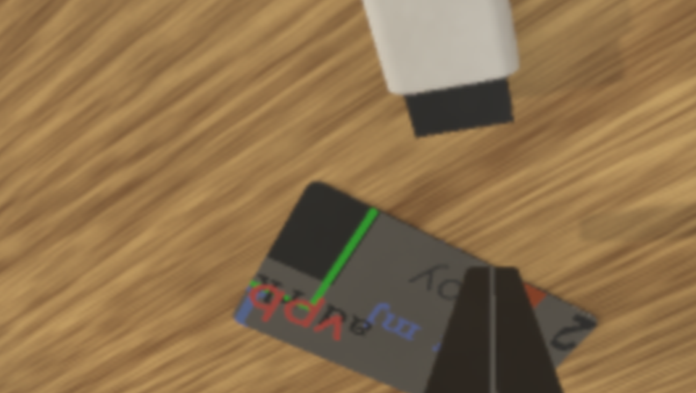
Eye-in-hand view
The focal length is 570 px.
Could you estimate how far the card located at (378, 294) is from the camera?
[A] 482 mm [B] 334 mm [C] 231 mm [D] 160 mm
[D] 160 mm
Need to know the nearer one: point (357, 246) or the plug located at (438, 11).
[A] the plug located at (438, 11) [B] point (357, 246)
[A] the plug located at (438, 11)
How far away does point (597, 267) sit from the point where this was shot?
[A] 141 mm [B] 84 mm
[A] 141 mm
